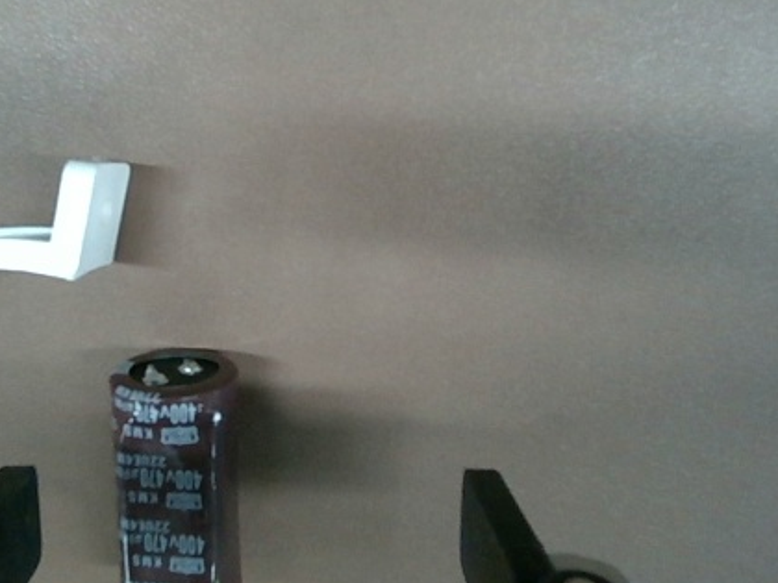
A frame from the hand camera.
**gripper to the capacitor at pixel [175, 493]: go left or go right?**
Left

